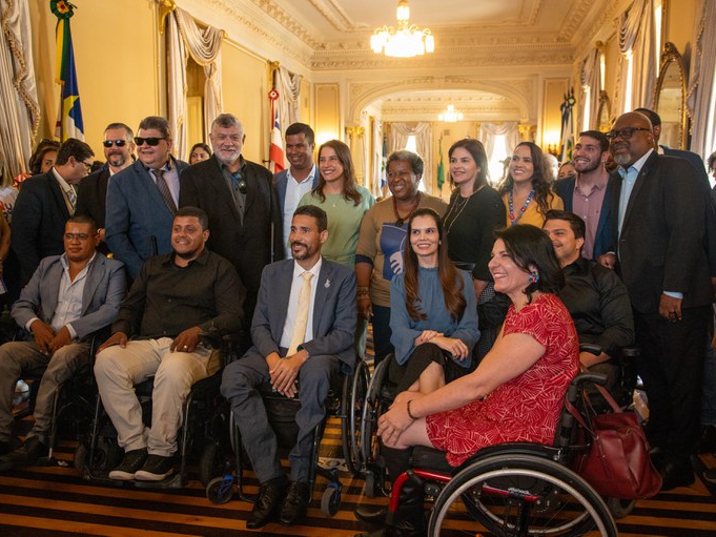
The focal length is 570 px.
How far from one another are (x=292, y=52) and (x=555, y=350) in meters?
10.2

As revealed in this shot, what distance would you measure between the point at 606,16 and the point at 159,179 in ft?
24.6

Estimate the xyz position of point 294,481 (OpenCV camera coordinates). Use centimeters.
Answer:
(-27, 92, 247)

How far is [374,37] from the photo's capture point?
8.18 meters

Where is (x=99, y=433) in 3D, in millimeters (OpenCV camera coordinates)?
(-1222, 780, 2708)

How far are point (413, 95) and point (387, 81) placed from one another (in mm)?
4837

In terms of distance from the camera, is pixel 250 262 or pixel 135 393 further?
pixel 250 262

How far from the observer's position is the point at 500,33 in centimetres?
1089

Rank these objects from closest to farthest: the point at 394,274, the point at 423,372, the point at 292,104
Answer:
the point at 423,372, the point at 394,274, the point at 292,104

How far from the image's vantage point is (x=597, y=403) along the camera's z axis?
2.42m

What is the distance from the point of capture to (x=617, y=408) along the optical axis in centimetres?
192

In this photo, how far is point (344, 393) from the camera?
248 cm

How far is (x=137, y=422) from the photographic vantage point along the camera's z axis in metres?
2.65

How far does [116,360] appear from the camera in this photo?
2698mm

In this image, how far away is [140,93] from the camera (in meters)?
6.46

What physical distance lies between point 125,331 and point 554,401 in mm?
2129

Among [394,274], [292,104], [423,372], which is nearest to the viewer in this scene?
[423,372]

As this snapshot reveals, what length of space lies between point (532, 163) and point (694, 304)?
3.45 ft

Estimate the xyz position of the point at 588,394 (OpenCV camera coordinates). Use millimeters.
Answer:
(976, 535, 2402)

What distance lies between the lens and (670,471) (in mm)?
2680

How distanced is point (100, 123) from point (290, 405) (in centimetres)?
447

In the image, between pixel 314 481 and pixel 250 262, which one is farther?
pixel 250 262

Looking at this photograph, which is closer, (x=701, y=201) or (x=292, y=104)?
(x=701, y=201)
